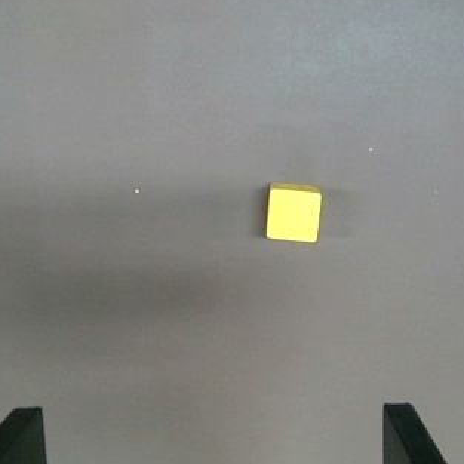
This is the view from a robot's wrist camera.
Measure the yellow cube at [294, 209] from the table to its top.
4.4 cm
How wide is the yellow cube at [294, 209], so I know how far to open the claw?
4.9 cm
